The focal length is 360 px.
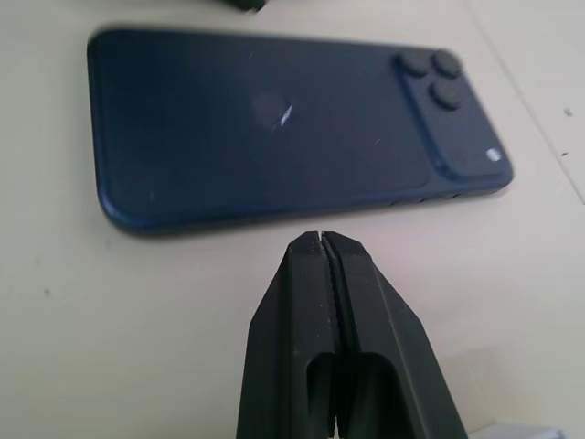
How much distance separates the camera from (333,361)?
58mm

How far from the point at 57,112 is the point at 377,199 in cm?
11.6

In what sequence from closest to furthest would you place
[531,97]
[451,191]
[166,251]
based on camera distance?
[166,251] → [451,191] → [531,97]

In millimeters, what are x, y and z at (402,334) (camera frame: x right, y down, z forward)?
(20, 20, 62)

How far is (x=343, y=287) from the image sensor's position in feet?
0.223

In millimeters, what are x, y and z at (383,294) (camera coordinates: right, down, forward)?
(18, 14, 68)

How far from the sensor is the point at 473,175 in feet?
0.510

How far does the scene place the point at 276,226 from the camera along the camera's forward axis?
12.4 centimetres

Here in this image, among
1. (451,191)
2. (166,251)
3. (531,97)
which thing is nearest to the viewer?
(166,251)

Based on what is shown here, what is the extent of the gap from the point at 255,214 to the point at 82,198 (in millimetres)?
54

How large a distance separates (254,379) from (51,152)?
100 mm

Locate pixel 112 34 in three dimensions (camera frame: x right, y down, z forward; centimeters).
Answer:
(-6.3, -6.7, 12.9)

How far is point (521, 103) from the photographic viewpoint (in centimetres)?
20.0

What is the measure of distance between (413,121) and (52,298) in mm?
151

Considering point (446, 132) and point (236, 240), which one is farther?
point (446, 132)

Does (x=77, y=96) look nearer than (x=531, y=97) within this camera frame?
Yes

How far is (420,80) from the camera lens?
0.566 feet

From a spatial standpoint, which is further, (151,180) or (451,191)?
(451,191)

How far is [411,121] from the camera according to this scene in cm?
16.0

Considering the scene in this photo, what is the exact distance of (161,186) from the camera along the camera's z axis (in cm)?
11.2

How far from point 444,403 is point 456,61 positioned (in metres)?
0.182

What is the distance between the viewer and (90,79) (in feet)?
0.399
